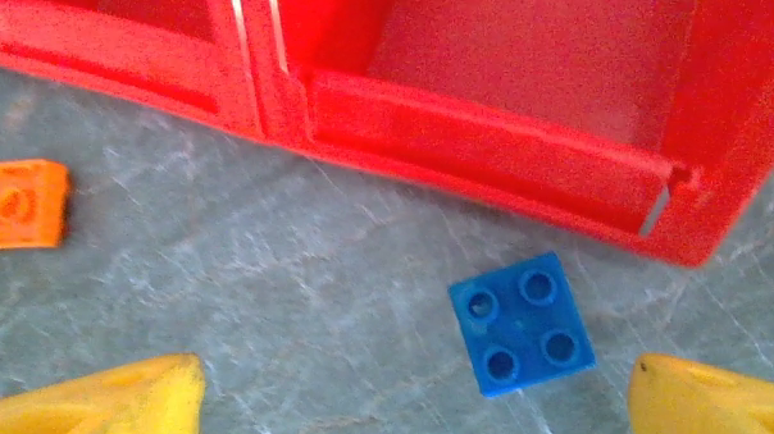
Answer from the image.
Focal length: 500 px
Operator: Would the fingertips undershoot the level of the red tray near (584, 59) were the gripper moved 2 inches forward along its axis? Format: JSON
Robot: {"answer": true}
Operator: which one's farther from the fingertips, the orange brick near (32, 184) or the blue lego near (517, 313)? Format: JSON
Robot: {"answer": "orange brick"}
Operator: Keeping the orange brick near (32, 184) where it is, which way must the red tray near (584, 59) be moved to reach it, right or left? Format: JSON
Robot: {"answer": "left"}
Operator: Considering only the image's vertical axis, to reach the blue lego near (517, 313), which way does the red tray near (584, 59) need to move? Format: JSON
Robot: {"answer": "down"}
